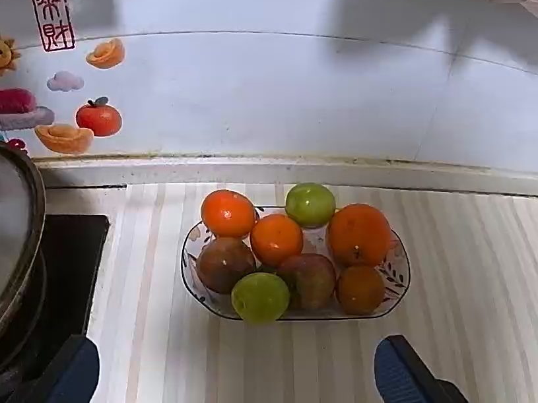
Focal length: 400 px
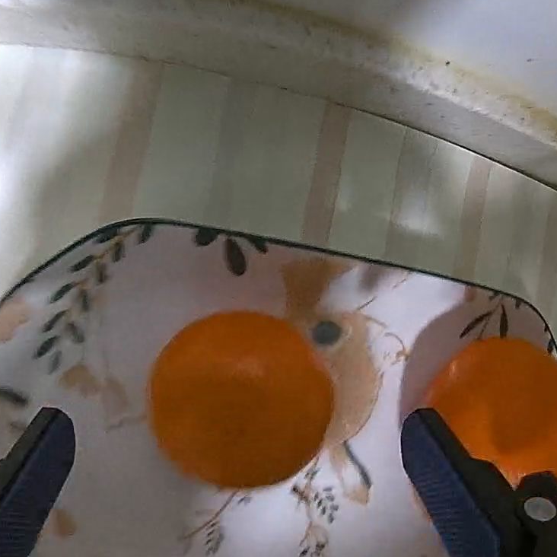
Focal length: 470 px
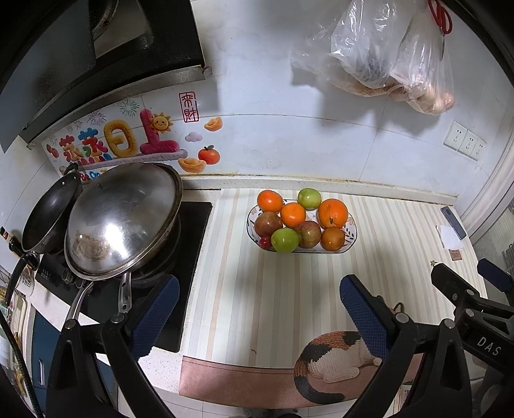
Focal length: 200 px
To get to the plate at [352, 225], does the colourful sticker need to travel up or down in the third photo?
down
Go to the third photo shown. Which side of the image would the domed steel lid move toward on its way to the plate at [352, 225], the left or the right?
right
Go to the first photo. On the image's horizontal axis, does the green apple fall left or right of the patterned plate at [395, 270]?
left
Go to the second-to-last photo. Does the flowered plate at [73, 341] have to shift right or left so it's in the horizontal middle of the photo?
right
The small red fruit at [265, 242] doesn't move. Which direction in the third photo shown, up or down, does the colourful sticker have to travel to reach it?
down
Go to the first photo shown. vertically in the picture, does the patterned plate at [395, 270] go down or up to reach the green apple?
up
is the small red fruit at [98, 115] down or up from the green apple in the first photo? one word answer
up
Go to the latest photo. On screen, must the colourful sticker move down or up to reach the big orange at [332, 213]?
down
